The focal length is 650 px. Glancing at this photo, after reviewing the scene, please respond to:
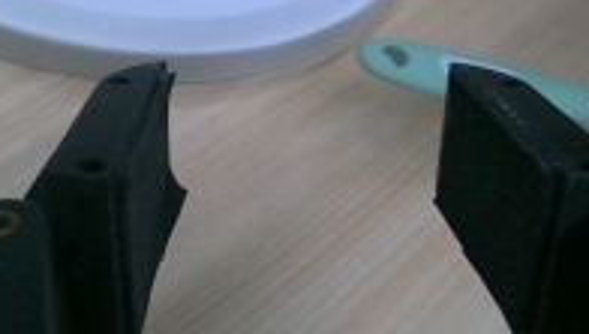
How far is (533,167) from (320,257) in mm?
84

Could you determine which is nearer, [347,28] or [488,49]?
[347,28]

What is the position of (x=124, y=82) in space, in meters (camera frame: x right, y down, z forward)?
(-0.027, -0.013, 0.100)

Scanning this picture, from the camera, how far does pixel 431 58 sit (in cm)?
16.7

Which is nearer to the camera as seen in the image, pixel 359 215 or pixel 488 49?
pixel 359 215

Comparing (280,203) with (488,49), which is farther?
(488,49)

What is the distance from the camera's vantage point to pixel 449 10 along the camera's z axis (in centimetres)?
21.6

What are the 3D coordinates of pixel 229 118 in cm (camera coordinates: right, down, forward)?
(-1.7, -1.3, 16.8)

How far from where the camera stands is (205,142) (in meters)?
0.163

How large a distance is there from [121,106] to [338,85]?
103 millimetres

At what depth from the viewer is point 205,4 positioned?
0.170m

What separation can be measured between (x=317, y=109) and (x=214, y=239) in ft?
0.160

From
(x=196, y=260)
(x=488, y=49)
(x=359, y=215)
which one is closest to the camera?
(x=196, y=260)

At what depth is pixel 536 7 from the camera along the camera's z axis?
0.234 m

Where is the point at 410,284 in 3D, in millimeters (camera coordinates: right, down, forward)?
(28, 29, 165)

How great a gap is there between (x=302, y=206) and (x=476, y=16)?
10.1 centimetres

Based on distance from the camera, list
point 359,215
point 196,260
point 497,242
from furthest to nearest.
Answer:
1. point 359,215
2. point 196,260
3. point 497,242

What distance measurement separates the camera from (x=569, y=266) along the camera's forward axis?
8.2 centimetres

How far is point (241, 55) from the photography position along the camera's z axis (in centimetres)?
16.7

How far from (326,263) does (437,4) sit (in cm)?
10.3

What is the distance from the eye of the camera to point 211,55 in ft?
0.533

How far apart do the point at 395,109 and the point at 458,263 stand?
4.6cm

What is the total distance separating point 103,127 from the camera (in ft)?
0.280
